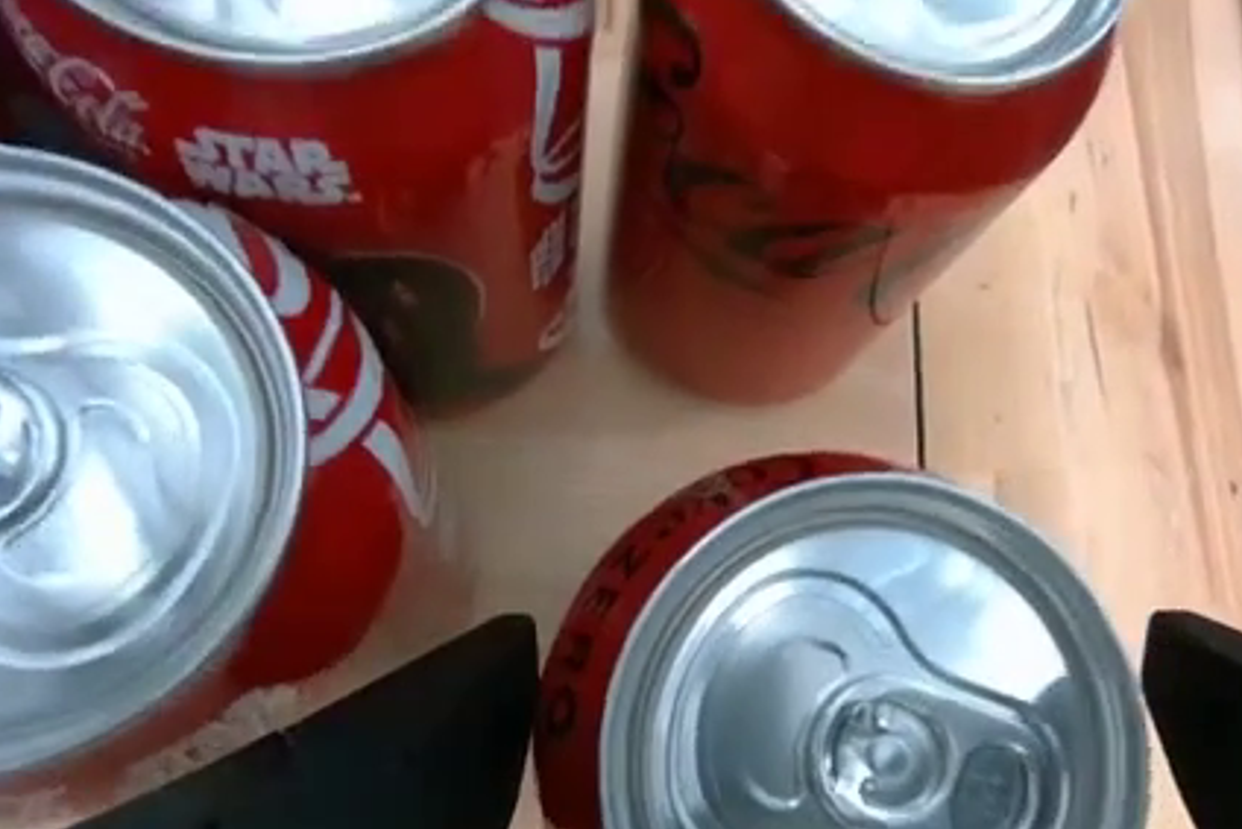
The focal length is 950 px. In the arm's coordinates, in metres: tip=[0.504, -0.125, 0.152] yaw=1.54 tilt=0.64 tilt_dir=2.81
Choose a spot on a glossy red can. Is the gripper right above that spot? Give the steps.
Glossy red can: at (845, 739)
Where the gripper would land: (858, 643)
Offset right in the image: about -0.008 m
Offset up in the image: about -0.010 m
Image right, in the arm's axes = (cos(yaw), sin(yaw)) = (cos(1.54), sin(1.54)) = (0.031, 1.000)
Image up, in the arm's axes = (-sin(yaw), cos(yaw)) = (-1.000, 0.031)
Move = offset right * image right + offset up * image up = -0.008 * (0.031, 1.000) + (-0.010) * (-1.000, 0.031) = (0.010, -0.008) m
Target = tip + move = (0.504, -0.125) + (0.010, -0.008) = (0.514, -0.133) m
Distance to move = sqrt(0.010^2 + (-0.008)^2) = 0.013 m
Lined up (within 0.02 m)? 0.013 < 0.02, so yes
